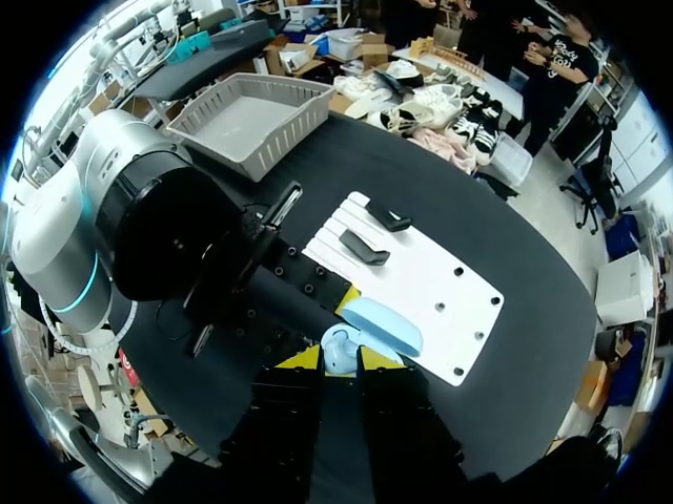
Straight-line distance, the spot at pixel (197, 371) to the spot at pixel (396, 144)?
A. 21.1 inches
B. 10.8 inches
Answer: A.
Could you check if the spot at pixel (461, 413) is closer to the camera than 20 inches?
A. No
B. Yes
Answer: B.
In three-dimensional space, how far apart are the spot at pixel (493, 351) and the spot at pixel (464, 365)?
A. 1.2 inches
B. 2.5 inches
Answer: B.
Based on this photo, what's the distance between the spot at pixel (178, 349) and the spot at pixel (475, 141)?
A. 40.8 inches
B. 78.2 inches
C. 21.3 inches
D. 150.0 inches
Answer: A.
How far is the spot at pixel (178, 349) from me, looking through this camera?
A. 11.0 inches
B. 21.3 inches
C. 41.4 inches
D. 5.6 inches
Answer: A.
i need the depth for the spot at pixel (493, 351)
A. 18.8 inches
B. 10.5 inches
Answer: B.
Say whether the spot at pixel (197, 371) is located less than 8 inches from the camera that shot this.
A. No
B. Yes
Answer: A.
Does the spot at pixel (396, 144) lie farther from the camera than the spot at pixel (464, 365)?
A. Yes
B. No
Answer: A.
